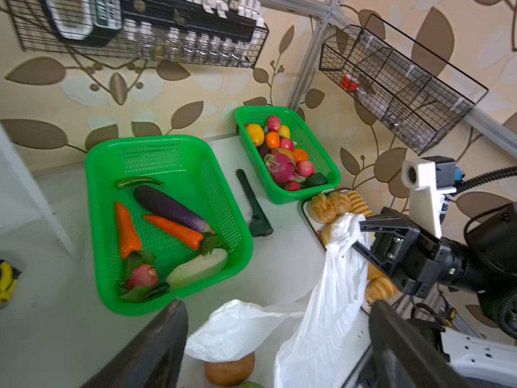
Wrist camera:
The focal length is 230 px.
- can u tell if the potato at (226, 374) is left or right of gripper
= left
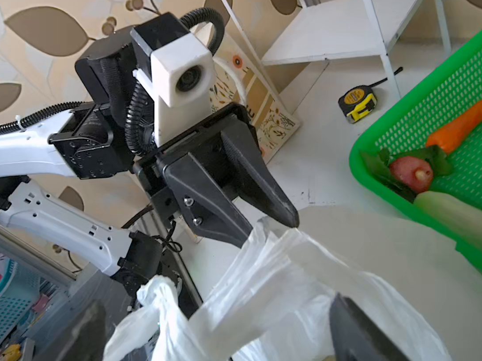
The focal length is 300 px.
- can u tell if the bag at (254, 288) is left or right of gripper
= right
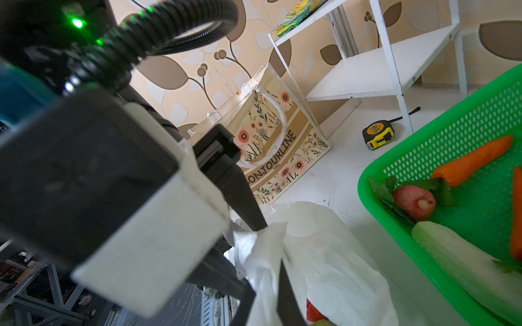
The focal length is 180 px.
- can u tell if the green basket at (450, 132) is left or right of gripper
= right
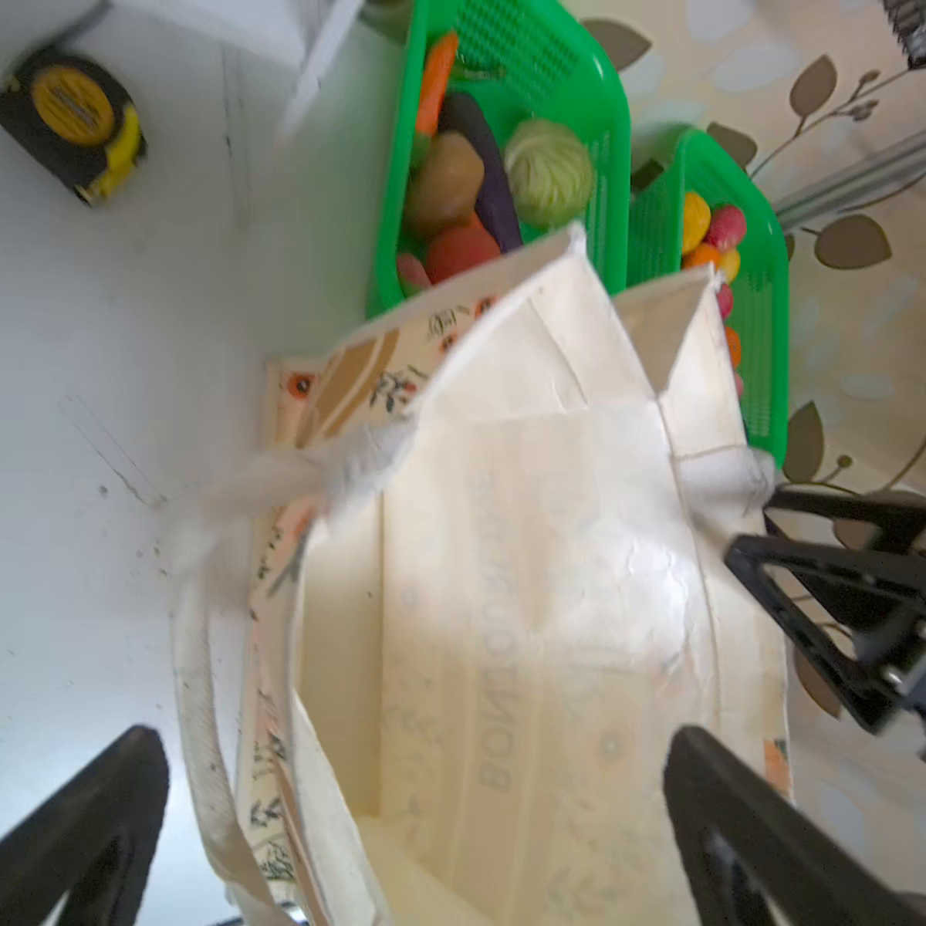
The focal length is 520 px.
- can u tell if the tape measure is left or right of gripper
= left
